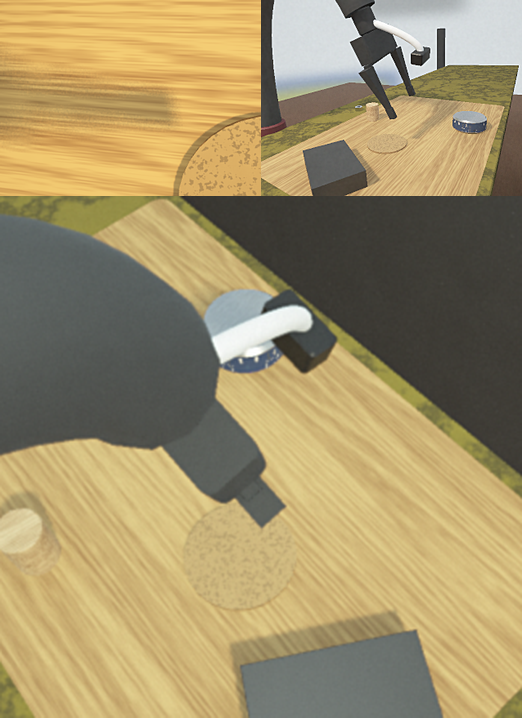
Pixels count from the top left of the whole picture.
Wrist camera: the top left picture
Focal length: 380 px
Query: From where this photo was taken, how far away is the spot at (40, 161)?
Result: 22.0 cm.
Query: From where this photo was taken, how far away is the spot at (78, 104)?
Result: 20.9 cm.
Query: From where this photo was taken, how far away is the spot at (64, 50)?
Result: 20.7 cm.
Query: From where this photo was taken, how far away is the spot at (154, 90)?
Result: 19.6 cm.
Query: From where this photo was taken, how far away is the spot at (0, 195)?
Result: 23.1 cm.
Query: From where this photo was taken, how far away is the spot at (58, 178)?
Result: 21.9 cm.
